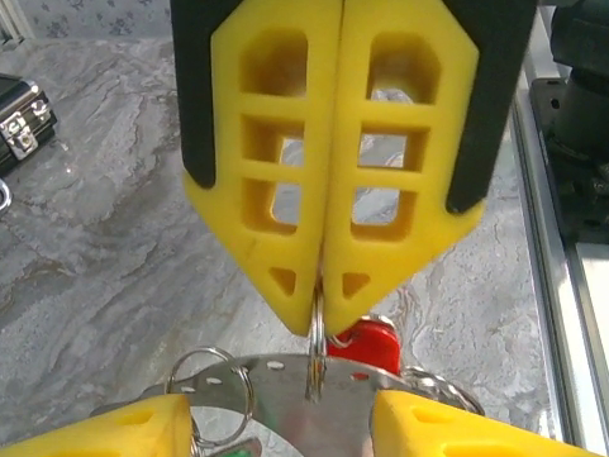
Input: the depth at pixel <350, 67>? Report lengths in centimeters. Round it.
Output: About 7 centimeters.
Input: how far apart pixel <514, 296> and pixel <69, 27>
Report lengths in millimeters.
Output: Roughly 765 millimeters.
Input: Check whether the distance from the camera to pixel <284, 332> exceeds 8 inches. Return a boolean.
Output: True
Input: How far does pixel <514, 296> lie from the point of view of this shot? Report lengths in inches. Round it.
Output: Close to 13 inches.
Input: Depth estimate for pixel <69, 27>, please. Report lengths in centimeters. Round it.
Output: That's 76 centimeters.
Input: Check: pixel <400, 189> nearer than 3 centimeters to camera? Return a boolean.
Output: False
